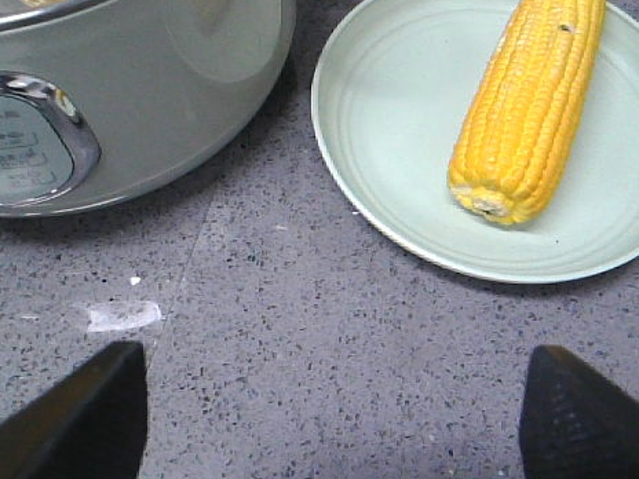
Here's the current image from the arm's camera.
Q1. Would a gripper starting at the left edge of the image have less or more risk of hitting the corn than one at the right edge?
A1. less

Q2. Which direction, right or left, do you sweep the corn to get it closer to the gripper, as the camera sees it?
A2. left

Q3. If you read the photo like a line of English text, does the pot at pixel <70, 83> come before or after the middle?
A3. before

